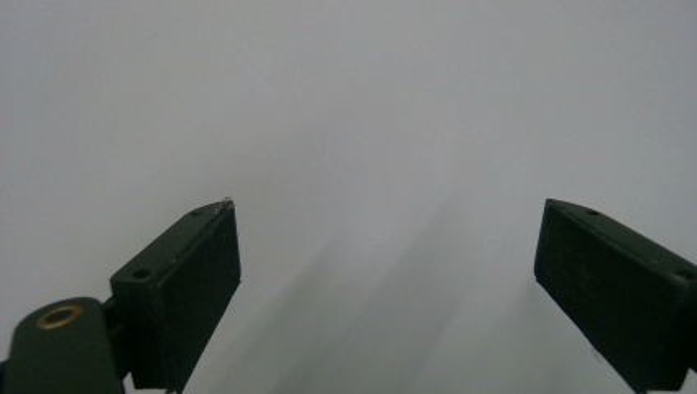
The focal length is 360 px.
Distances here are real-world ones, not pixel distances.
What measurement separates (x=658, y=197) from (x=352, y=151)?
12.4 centimetres

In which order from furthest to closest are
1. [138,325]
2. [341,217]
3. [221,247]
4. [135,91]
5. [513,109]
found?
[135,91]
[513,109]
[341,217]
[221,247]
[138,325]

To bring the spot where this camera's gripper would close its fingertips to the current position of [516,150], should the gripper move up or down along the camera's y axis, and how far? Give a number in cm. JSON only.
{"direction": "up", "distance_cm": 2.8}

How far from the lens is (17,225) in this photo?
152mm

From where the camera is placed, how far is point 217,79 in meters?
0.190

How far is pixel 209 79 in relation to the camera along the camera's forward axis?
190 mm

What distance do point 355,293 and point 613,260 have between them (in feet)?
0.260

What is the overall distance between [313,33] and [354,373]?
0.176 metres

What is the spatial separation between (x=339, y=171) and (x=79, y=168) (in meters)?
0.122

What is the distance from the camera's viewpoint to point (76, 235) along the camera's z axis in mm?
148

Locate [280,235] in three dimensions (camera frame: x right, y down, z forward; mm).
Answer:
(-27, 15, 142)

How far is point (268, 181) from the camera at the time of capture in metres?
0.155

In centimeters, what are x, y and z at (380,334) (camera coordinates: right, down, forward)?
(1.1, 4.7, 12.1)

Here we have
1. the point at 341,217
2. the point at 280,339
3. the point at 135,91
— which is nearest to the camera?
the point at 280,339

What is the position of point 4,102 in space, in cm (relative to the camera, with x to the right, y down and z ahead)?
(-18.6, -5.1, 19.1)

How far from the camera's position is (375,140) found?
162 mm

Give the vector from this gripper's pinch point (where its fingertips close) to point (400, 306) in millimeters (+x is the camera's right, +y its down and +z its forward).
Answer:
(8, 31, 12)

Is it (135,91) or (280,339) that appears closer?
(280,339)

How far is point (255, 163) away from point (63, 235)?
0.278ft

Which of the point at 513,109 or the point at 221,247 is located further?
the point at 513,109

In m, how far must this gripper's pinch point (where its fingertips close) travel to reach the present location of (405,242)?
0.028

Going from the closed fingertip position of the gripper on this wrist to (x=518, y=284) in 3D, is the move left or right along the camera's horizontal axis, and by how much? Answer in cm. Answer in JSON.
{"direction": "right", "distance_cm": 5.1}

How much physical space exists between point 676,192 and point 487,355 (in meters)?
0.103

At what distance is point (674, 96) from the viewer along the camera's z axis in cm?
16.4

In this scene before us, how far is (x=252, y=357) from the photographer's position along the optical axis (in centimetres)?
12.0

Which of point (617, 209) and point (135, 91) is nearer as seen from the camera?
point (617, 209)

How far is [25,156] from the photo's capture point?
171 millimetres
